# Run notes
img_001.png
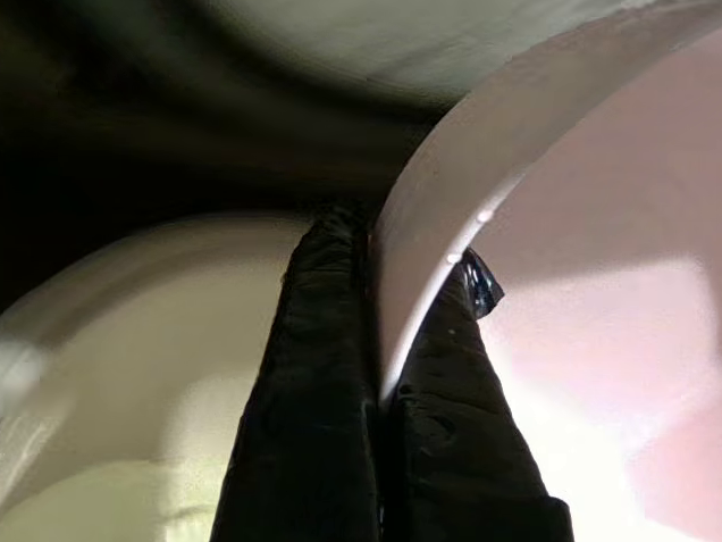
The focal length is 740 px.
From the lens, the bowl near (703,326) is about 18.0 centimeters away.
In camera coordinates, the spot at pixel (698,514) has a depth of 18.2 centimeters.
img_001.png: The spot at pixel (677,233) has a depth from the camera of 16.9 centimeters.
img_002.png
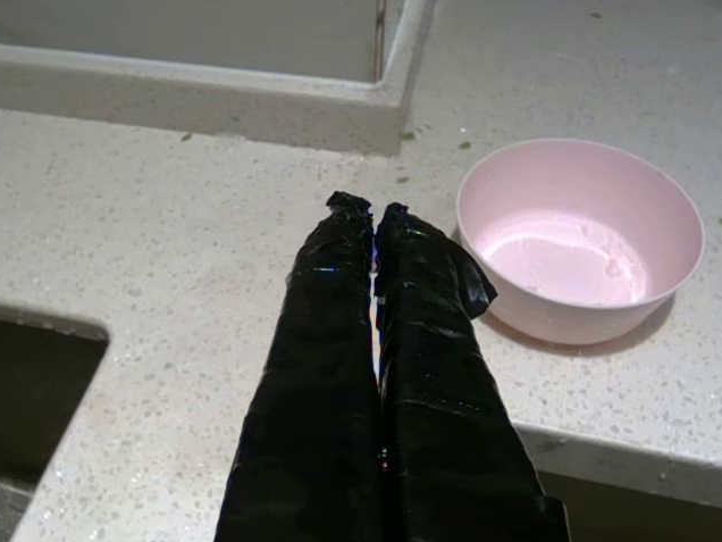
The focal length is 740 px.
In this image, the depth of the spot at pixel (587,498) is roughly 40.4 centimeters.
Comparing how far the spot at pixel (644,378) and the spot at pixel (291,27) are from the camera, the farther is the spot at pixel (291,27).
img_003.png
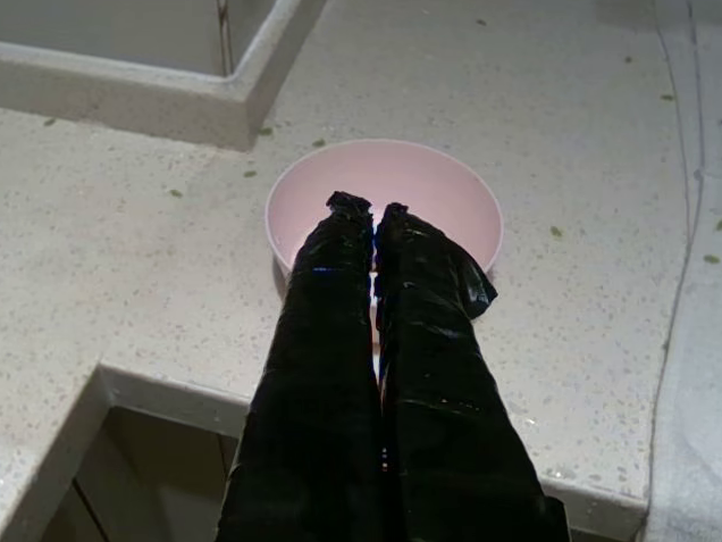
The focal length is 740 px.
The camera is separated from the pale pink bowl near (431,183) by 43.4 centimeters.
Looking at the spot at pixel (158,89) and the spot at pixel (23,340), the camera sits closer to the spot at pixel (23,340).
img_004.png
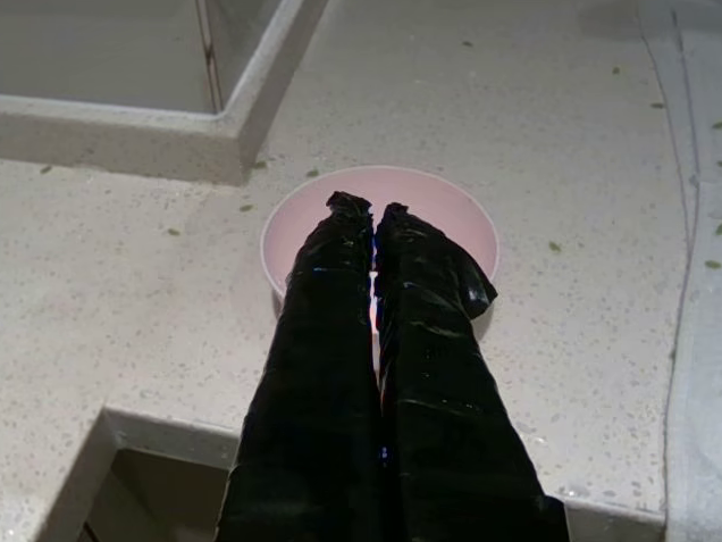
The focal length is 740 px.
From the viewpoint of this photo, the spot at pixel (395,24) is 64.7 centimeters away.
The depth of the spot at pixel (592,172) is 50.8 centimeters.
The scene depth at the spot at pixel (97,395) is 38.4 centimeters.
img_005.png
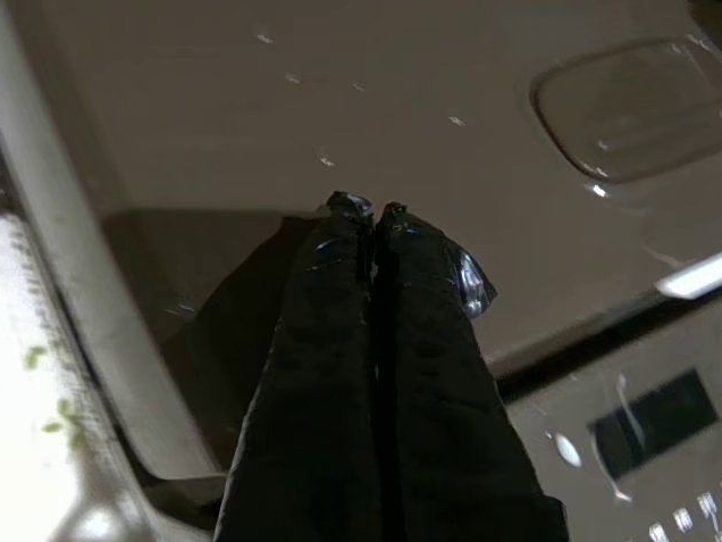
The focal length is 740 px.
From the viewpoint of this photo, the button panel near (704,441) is 25.1 centimeters away.
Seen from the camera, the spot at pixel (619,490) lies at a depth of 23.3 centimeters.
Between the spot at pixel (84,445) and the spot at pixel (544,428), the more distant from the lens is the spot at pixel (84,445).
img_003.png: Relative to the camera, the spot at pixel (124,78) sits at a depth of 47.3 centimeters.
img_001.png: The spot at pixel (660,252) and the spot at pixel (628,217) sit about 1.3 centimeters from each other.
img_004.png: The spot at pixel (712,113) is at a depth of 54.4 centimeters.
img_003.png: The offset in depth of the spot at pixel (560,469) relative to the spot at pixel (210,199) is -10.2 centimeters.
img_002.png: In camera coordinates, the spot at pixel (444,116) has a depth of 52.9 centimeters.
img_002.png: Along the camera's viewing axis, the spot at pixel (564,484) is 40.1 centimeters out.
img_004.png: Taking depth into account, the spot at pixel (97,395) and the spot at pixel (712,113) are 44.9 centimeters apart.
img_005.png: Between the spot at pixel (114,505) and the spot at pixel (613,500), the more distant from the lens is the spot at pixel (114,505).
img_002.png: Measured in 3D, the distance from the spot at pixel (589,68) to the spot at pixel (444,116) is 12.4 centimeters.
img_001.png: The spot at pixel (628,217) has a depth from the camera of 16.5 centimeters.
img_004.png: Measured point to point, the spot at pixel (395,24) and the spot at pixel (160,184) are 26.8 centimeters apart.
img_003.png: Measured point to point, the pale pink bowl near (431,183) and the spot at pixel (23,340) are 24.2 centimeters apart.
